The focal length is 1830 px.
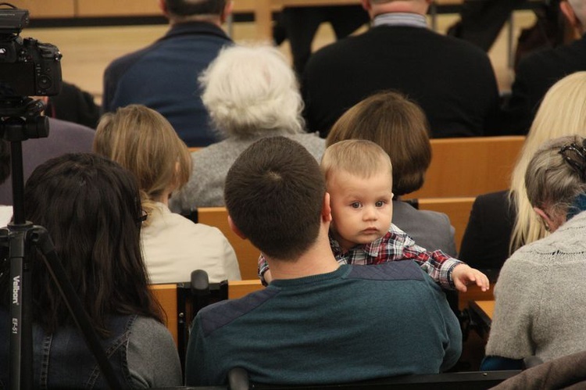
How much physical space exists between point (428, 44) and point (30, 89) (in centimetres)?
441

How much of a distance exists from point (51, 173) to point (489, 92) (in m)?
4.32

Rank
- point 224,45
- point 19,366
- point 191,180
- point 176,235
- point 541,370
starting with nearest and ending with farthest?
point 541,370
point 19,366
point 176,235
point 191,180
point 224,45

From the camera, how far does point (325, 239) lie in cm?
349

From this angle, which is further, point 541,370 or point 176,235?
point 176,235

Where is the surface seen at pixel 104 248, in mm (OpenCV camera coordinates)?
(-372, 106, 3617)

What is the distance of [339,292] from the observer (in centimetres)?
334

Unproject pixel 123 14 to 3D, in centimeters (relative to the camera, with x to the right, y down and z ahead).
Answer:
(-123, -130, 1327)

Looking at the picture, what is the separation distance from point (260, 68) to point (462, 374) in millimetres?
3082

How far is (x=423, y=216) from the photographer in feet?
16.6

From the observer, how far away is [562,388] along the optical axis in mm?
2482

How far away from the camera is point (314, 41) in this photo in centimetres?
1586

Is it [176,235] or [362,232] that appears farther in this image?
[176,235]

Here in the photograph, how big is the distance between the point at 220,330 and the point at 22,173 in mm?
471

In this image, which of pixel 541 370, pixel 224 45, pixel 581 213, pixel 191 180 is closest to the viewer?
pixel 541 370

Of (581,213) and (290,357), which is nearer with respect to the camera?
(290,357)

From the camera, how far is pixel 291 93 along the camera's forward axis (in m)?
6.42

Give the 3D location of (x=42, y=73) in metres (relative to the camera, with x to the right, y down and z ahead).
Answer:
(-0.48, -0.23, 3.55)

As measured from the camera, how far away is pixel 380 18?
26.5ft

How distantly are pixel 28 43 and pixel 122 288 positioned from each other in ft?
1.72

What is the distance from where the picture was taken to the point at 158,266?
4.84m

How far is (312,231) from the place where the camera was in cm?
342

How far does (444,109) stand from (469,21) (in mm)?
5374
